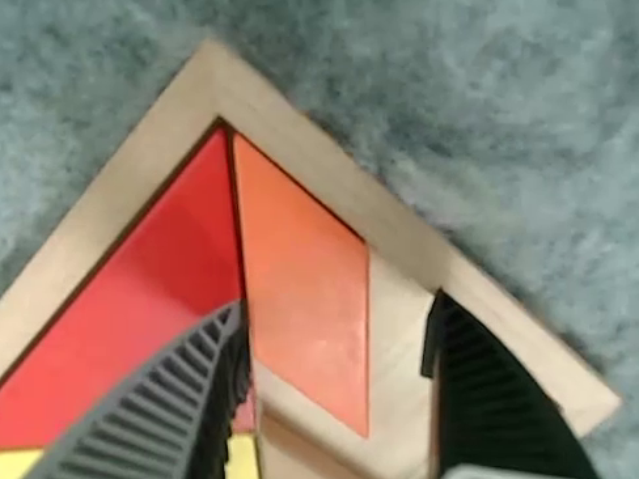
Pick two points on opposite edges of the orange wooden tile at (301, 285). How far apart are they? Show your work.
Physical size ≈ 2.5 cm
Edge pixels: (247, 290), (367, 279)
Size in pixels = √((367 - 247)² + (290 - 279)²) = 121 px
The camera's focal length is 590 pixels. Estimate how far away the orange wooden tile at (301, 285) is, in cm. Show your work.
Depth = focal length × physical size / size in pixels = 590 × 2.5 / 121 = 12.2 cm
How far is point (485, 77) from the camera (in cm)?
11.1
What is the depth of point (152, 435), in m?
0.088
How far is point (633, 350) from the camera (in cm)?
13.9
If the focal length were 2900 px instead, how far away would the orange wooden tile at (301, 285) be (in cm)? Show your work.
Depth = focal length × physical size / size in pixels = 2900 × 2.5 / 121 = 59.9 cm
